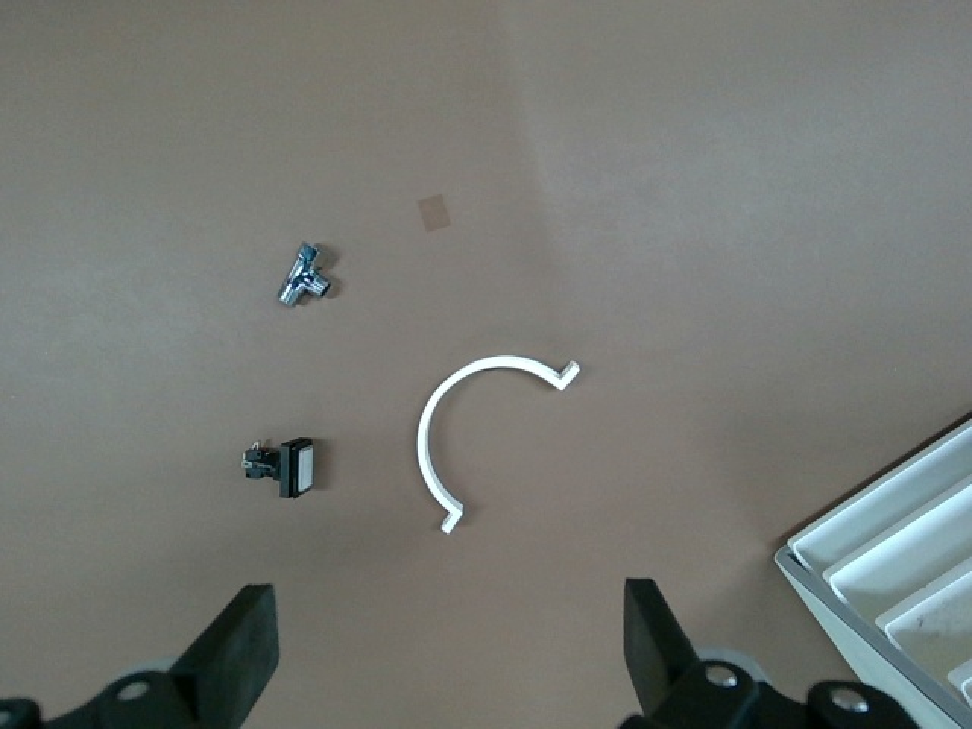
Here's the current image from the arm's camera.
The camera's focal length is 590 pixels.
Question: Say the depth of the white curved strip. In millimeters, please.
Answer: Around 531 millimeters.

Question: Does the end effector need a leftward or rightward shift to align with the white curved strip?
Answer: It's right for the white curved strip.

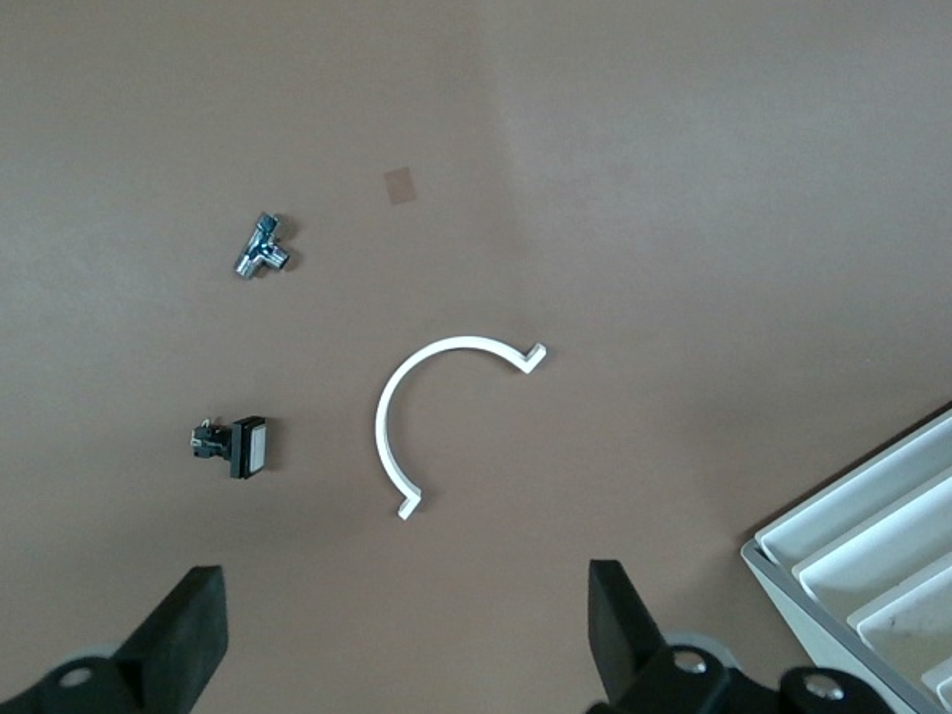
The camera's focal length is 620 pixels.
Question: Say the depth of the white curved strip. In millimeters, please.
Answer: Around 537 millimeters.

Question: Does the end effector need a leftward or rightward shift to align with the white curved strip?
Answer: It's right for the white curved strip.

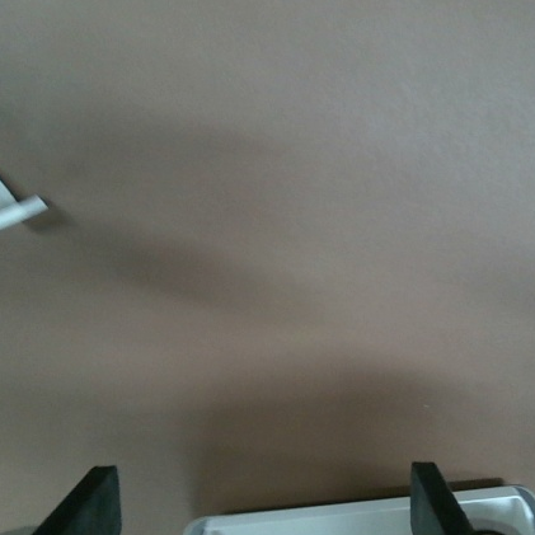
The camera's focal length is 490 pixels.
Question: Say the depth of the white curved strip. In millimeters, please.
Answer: Around 294 millimeters.

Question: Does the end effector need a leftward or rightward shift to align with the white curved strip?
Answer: It's left for the white curved strip.

